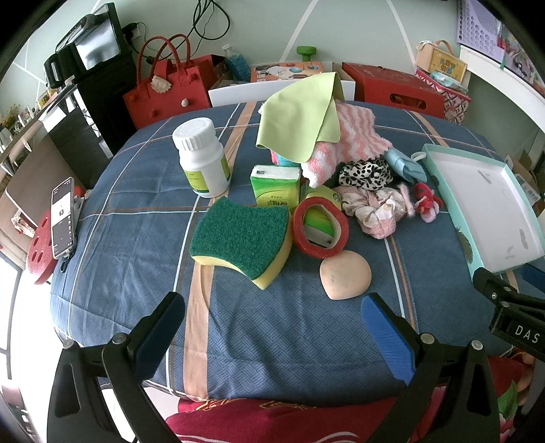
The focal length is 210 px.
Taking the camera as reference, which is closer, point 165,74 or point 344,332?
point 344,332

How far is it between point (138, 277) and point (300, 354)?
0.664 ft

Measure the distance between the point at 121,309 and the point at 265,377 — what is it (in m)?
0.185

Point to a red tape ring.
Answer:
(320, 227)

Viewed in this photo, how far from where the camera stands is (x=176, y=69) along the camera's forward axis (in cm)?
42.3

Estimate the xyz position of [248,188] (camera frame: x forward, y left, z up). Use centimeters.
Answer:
(27.5, 3.0, 6.1)

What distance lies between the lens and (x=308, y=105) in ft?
0.585

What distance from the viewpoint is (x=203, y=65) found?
425 mm

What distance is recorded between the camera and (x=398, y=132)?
0.327m

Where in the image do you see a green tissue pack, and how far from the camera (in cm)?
(276, 186), 19.8 cm

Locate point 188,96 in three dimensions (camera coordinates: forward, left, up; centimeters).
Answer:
(47.9, 23.9, 40.1)

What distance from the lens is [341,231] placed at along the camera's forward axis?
0.614 feet

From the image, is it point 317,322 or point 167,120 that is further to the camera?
point 167,120

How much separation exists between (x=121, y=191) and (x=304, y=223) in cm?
33.4

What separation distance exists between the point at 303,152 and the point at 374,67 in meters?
0.749

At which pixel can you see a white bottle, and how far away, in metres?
[202,158], 0.222 metres

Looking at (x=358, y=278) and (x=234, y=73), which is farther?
(x=234, y=73)

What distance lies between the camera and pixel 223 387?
0.486 ft

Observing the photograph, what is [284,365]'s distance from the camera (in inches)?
6.13

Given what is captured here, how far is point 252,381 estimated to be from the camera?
5.87 inches

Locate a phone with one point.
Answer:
(62,218)
